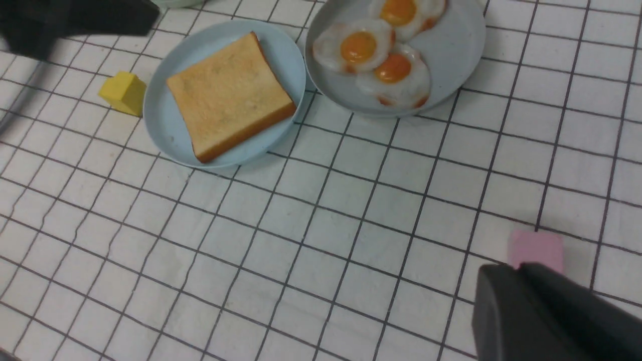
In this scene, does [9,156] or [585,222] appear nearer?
[585,222]

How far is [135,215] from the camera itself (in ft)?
1.576

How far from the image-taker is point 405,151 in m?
0.442

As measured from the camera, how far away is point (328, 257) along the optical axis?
1.369 ft

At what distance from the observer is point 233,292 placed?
1.393ft

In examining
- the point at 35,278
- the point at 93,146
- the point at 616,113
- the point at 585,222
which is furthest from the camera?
the point at 93,146

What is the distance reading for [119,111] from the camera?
0.540m

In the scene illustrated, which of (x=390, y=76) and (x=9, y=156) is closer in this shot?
(x=390, y=76)

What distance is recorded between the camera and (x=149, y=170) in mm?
498

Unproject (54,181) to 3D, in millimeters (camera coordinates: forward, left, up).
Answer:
(522, 315, 8)

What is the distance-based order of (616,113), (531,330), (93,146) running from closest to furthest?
1. (531,330)
2. (616,113)
3. (93,146)

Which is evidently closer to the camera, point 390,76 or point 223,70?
point 390,76

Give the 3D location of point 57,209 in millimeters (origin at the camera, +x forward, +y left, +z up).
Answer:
(506, 301, -23)

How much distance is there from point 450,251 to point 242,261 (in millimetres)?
193

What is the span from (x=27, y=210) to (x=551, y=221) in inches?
21.43

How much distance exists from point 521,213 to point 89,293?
420 mm

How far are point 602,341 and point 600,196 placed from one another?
1.170 ft

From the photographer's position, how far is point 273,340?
1.313ft

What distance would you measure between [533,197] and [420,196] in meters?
0.096

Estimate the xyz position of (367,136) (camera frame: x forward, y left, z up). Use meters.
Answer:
(0.457, -0.038, 0.052)

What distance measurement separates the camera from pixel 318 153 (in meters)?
0.461

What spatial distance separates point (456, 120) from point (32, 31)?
347 mm

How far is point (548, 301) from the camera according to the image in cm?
9.2
